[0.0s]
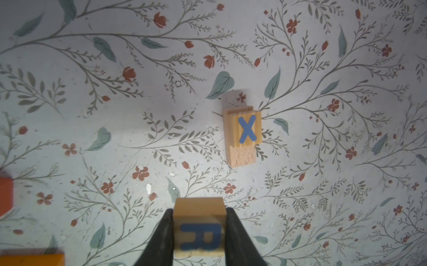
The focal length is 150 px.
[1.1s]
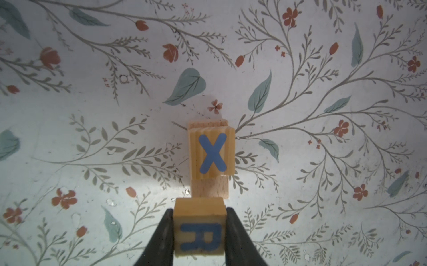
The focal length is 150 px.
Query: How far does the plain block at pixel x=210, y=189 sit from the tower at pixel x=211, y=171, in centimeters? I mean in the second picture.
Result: 2.5 centimeters
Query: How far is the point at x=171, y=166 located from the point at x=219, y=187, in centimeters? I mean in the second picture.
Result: 4.1 centimeters
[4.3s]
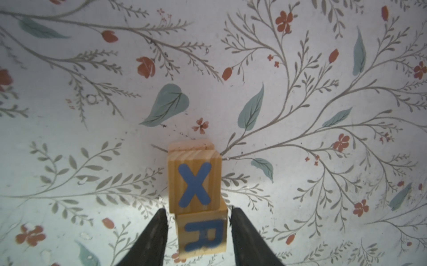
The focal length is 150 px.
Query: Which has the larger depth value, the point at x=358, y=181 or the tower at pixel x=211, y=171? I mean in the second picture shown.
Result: the point at x=358, y=181
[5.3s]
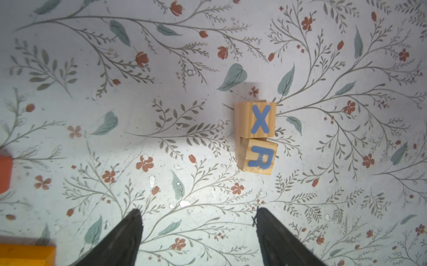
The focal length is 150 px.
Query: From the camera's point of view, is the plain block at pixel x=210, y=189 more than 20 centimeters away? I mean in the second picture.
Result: nope
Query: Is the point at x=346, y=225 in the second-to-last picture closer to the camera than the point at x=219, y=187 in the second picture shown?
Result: nope
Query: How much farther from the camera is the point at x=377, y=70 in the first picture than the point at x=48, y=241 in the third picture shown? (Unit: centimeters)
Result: 8.7 centimeters
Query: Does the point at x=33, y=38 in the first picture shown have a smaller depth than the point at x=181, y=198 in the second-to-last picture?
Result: nope
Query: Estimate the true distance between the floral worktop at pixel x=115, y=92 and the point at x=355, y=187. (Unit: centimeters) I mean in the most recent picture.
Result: 30.7 centimeters
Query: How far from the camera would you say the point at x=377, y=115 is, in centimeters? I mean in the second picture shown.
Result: 14.6 centimeters
